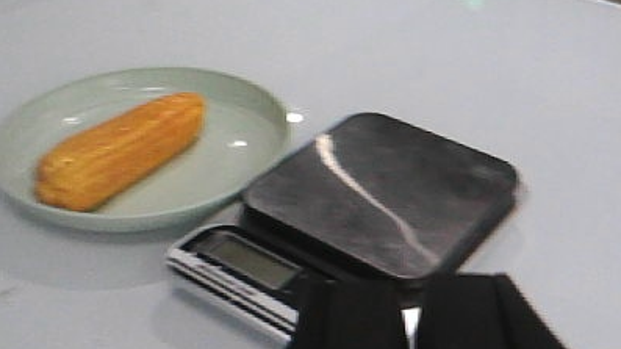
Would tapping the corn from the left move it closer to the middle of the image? yes
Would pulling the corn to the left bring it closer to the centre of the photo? no
